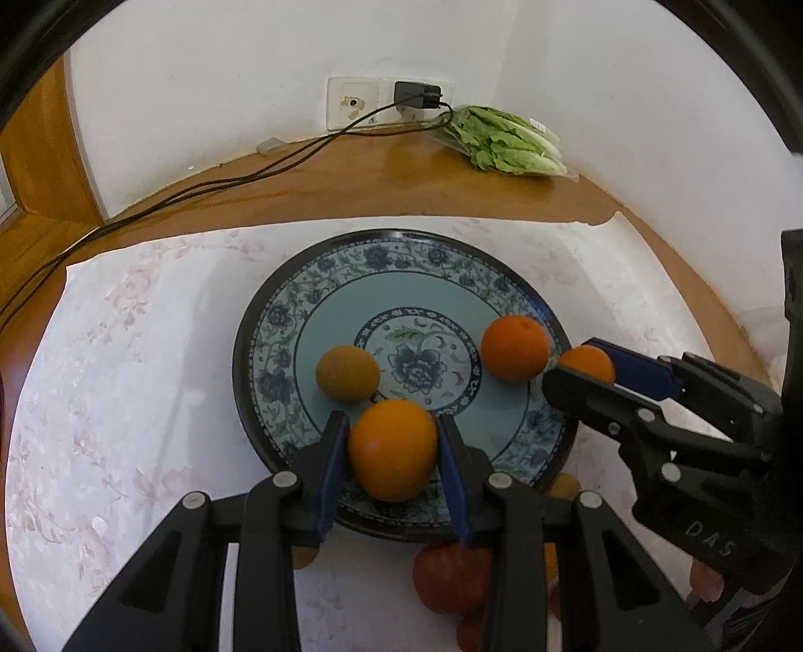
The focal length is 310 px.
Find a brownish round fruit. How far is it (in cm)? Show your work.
Pixel: (347, 372)
Edges: (325, 353), (369, 397)
Size in the image = sqrt((369 - 325)^2 + (397 - 353)^2) = 62 px
Physical size: about 2.6 cm
Distance = focal length * physical size / size in the image = 310 * 2.6 / 62 = 13.0 cm
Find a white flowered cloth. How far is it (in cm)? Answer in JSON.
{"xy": [129, 358], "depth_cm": 13.4}
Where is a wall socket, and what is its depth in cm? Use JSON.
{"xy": [352, 98], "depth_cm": 34.6}
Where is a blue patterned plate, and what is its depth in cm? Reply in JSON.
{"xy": [416, 300], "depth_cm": 17.7}
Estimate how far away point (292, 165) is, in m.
0.30
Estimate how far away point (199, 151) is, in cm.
27.3
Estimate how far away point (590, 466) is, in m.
0.13
